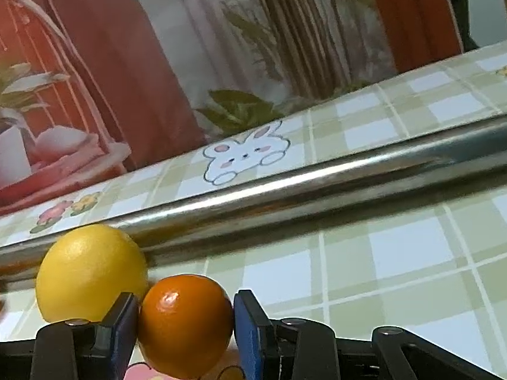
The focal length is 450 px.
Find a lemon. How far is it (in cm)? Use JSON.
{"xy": [95, 264], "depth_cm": 21.2}
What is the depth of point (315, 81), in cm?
56.3
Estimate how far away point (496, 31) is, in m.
0.678
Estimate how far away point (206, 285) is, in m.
0.135
